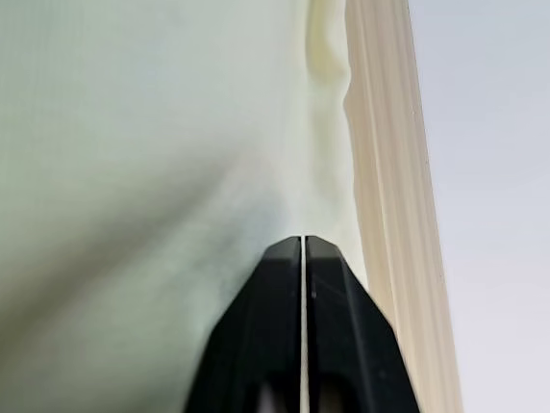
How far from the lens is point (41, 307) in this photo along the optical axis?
0.083 meters

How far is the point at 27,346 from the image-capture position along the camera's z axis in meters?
0.080

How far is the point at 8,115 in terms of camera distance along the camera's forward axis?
81mm

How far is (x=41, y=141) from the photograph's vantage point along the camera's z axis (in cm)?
8.4

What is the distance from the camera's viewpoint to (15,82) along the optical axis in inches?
3.30

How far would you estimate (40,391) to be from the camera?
0.078 meters

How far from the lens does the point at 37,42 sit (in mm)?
88

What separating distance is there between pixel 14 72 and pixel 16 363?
8.1 cm

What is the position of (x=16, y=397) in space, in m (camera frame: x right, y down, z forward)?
(-0.070, 0.051, 0.075)

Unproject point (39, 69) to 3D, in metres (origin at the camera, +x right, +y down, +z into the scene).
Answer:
(-0.070, -0.040, 0.088)

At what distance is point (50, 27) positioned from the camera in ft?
0.296

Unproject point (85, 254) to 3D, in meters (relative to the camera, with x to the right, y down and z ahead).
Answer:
(-0.058, 0.015, 0.089)

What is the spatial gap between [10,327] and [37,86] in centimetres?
6.9

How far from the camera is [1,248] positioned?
0.077 meters
